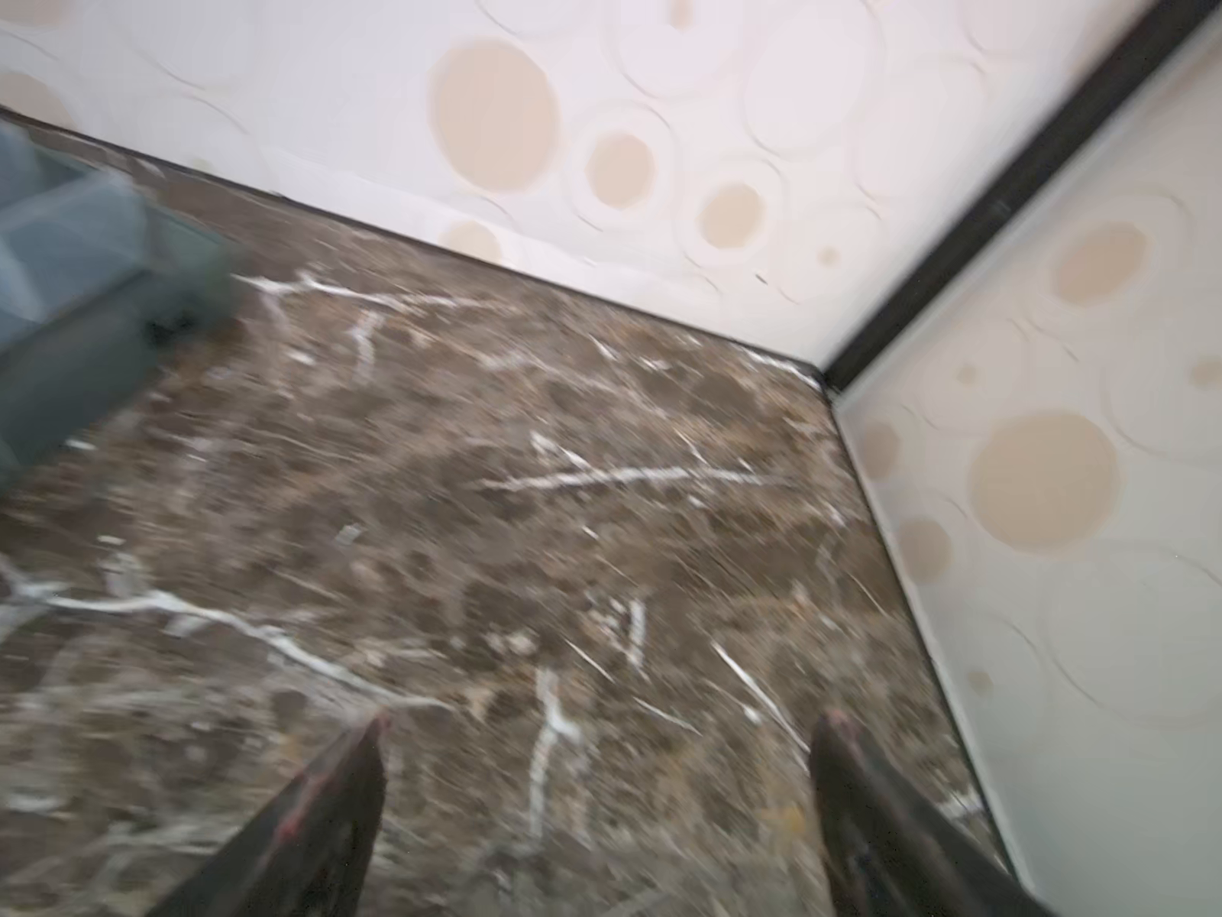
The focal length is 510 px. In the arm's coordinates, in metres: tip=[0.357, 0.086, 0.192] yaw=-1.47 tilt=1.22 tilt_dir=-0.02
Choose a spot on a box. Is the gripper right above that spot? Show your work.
Box: pixel (63, 238)
Going straight down, the gripper lands at: (463, 862)
Gap right in the picture ≈ -0.266 m
Gap up in the picture ≈ 0.235 m
Picture right, in the arm's axes = (cos(yaw), sin(yaw)) = (cos(-1.47), sin(-1.47)) = (0.101, -0.995)
Picture up, in the arm's axes = (-sin(yaw), cos(yaw)) = (0.995, 0.101)
Move = gap right * picture right + gap up * picture up = -0.266 * (0.101, -0.995) + 0.235 * (0.995, 0.101) = (0.207, 0.288) m
Target = tip + move = (0.357, 0.086) + (0.207, 0.288) = (0.564, 0.374) m
Length of the move = sqrt(0.207^2 + 0.288^2) = 0.355 m
Lined up (within 0.02 m)? 0.355 >= 0.02, so no
